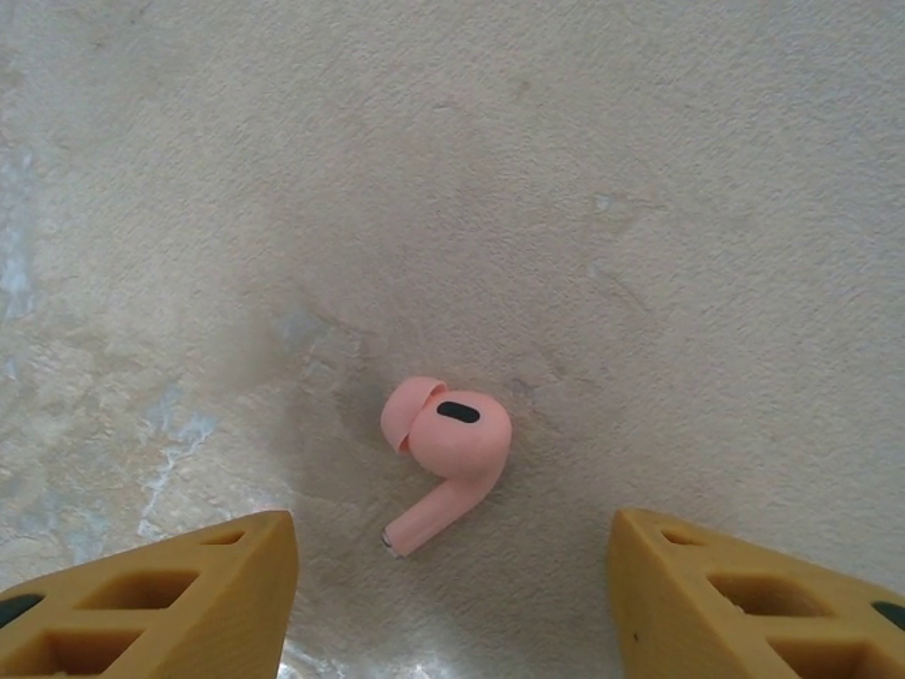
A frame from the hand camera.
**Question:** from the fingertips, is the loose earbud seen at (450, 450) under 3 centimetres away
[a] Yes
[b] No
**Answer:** a

